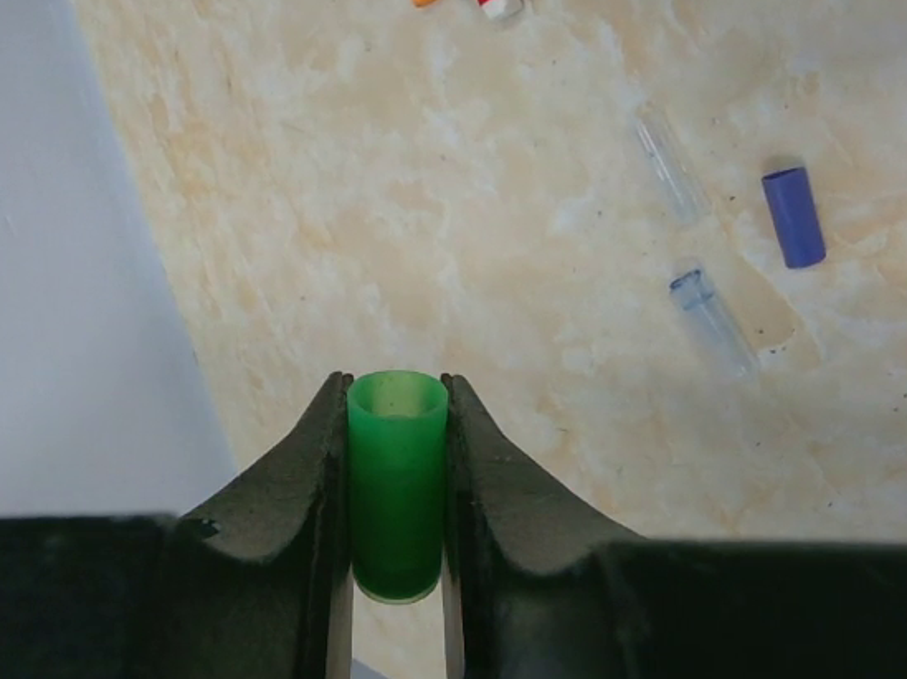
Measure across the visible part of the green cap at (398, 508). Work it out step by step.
Real size ≈ 3.7 cm
Endpoints: (398, 370), (398, 603)
Apparent size = 603 − 370 = 233 px
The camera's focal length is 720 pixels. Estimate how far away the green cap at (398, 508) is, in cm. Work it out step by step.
Depth = focal length × real size ÷ apparent size = 720 × 3.7 ÷ 233 = 11.4 cm
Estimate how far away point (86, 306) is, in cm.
56.9
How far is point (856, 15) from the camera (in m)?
0.197
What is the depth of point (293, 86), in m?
0.380
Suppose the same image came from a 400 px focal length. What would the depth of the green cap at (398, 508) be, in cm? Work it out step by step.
Depth = focal length × real size ÷ apparent size = 400 × 3.7 ÷ 233 = 6.4 cm
